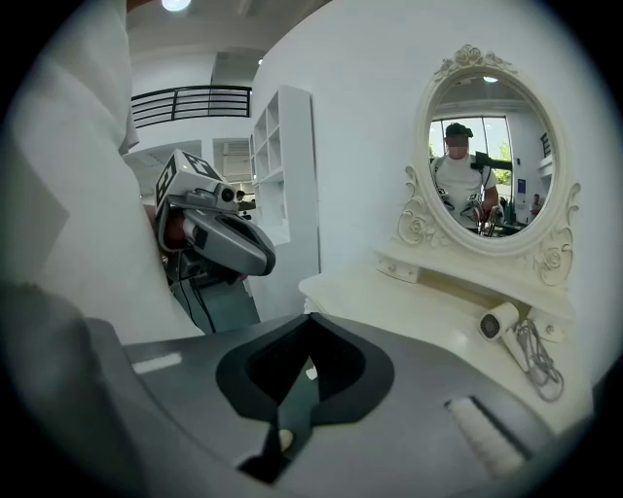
Please give distance of the point at (324, 115) from the point at (290, 228). Measure in mm.

862

Distance from camera to the point at (303, 182): does it exceed 2000 mm?

no

In this picture, how far from the camera is the point at (302, 243), in mm?

1157

How far into the scene is the point at (324, 115), counting from the camera, in mm?

830

What's the camera-distance offset of the point at (301, 184) beyond the point at (180, 201), in mm?

908

Is the camera more than 1700 mm away from the point at (272, 120)?

no

How far back from the lens is the point at (290, 228), in mm?

1073

